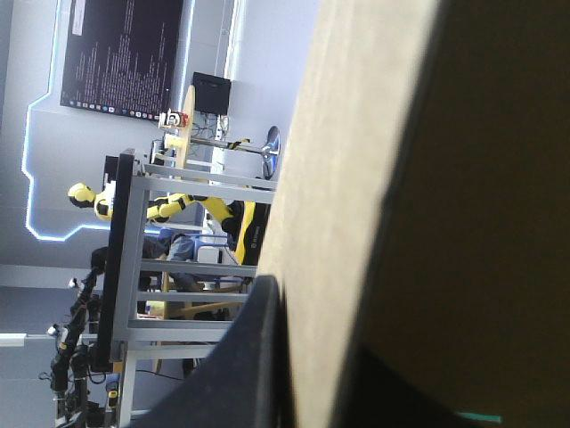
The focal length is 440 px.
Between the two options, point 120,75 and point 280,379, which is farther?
point 120,75

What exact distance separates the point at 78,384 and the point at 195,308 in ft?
3.976

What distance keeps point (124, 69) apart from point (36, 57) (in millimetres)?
878

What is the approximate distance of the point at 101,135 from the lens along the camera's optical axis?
16.347 feet

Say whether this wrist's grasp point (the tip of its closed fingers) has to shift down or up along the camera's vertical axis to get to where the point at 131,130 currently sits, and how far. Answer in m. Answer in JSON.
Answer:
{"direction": "up", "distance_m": 0.732}

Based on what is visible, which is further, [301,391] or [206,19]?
[206,19]

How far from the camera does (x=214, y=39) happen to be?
5.097 meters

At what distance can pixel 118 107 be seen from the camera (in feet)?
16.320

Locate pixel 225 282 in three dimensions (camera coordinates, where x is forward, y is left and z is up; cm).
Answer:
(357.9, 45.3, -73.3)

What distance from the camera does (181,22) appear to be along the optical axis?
16.372ft

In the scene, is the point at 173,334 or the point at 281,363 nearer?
the point at 281,363

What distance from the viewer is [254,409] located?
62mm

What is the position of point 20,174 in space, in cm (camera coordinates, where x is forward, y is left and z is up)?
(484.5, 284.5, 19.3)

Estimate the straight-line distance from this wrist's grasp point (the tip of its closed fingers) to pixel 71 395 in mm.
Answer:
2093

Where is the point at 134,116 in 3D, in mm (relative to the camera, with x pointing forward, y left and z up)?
(5022, 1664, 860)

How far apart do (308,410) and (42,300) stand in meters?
5.291

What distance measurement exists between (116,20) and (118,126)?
1131 mm

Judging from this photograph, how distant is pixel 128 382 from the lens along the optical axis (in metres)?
1.666

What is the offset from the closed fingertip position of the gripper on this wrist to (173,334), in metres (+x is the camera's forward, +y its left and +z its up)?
(1.525, 0.404, -0.499)

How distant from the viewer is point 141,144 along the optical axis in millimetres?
5080

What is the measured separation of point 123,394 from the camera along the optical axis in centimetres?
167.1

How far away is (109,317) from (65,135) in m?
3.920

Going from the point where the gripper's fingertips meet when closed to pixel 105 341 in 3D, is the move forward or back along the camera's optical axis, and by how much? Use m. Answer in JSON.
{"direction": "forward", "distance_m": 1.457}

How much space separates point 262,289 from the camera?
10.6cm

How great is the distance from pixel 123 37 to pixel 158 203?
7.586 feet

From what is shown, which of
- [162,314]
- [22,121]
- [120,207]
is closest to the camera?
[120,207]

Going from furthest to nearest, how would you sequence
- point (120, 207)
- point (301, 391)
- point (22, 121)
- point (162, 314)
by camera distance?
point (22, 121)
point (162, 314)
point (120, 207)
point (301, 391)
